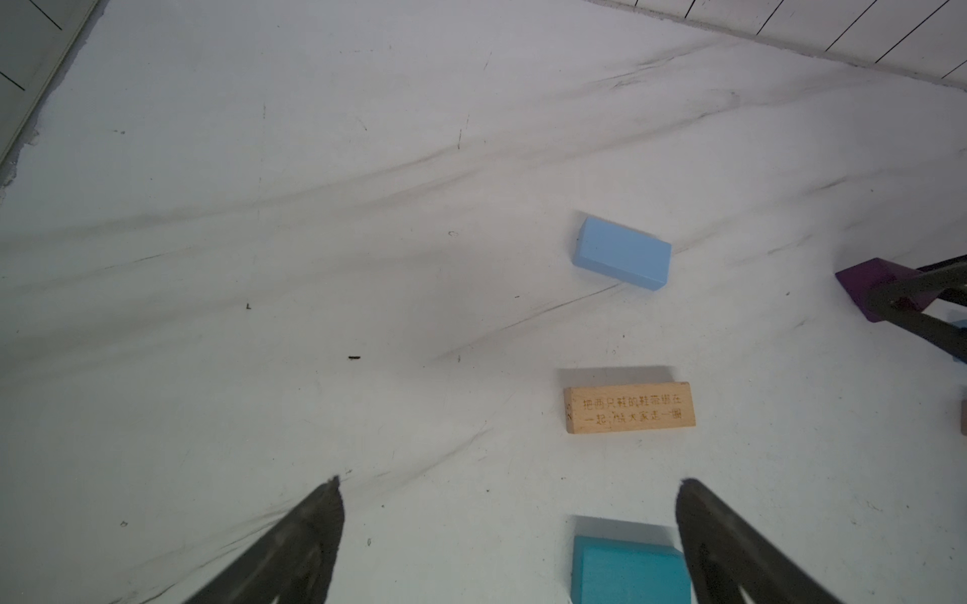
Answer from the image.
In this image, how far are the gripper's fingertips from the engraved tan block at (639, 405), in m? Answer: 0.131 m
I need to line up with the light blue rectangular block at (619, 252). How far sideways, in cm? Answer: Right 8.2 cm
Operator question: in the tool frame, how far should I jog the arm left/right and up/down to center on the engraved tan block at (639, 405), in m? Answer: Right 0.084 m and down 0.051 m
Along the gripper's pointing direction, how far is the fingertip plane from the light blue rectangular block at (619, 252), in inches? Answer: 5.8 in
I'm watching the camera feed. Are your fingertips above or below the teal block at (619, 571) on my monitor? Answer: Above
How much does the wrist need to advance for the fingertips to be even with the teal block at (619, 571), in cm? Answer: 3.5 cm
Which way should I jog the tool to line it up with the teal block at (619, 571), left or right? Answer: Right
